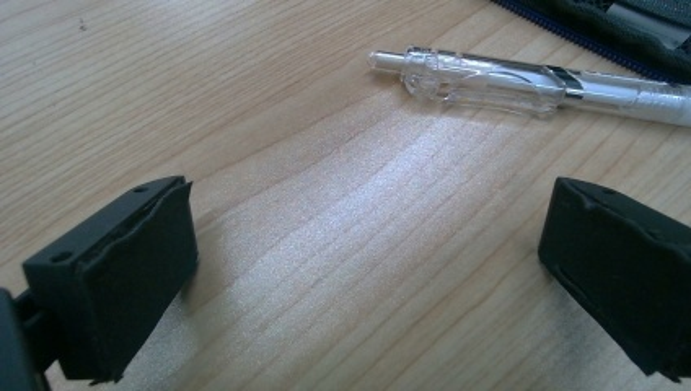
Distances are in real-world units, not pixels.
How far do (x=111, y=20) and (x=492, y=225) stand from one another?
15.0 centimetres

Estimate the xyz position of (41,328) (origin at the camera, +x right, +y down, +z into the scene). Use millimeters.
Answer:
(-46, 20, 53)

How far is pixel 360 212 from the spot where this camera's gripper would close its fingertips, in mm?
11

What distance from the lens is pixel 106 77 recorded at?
119 millimetres

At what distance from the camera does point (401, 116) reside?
115 millimetres

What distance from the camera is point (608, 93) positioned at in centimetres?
10.9

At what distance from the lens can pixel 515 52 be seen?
0.13 metres

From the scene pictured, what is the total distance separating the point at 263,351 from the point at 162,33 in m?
0.12

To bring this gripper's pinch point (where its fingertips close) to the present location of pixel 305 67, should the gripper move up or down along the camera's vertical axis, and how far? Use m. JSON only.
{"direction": "up", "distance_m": 0.046}

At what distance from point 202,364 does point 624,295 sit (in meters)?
0.09

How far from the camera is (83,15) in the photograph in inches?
5.11

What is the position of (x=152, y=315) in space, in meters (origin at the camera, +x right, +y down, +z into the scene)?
(-0.038, 0.024, 0.069)

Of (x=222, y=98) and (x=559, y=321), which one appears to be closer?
(x=559, y=321)

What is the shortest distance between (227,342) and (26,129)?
0.09m

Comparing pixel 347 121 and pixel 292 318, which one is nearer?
pixel 292 318

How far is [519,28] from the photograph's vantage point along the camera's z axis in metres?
0.13

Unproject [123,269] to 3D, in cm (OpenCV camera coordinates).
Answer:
(-3.8, 1.3, 6.1)

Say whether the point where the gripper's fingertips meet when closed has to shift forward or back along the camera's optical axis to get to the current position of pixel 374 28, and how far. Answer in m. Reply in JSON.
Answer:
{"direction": "forward", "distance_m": 0.018}

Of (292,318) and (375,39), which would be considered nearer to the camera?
(292,318)

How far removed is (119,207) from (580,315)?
0.11 m

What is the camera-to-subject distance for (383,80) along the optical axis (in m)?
0.12

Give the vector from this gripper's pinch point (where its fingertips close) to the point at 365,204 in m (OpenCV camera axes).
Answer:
(-0.004, 0.001, -0.008)

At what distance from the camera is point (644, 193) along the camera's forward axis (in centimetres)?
10.6

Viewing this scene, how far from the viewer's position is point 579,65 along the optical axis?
0.408 ft
